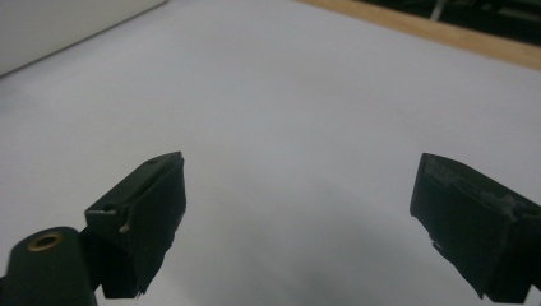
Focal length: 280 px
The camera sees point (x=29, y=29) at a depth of 0.297 metres.
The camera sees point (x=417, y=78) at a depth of 0.293 metres.
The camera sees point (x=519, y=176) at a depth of 0.215 metres.
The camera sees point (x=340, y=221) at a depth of 0.195 metres.
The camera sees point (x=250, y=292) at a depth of 0.167 metres.
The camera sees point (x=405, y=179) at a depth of 0.215 metres.
